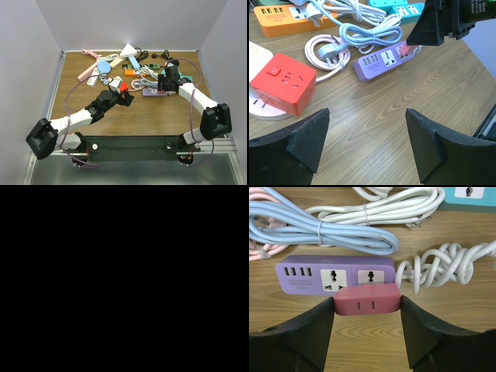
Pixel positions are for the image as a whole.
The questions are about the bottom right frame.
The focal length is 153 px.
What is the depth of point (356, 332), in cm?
26.1
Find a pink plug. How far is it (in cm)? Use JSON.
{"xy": [366, 299], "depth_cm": 13.6}
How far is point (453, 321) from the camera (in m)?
0.252
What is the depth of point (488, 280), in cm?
23.6
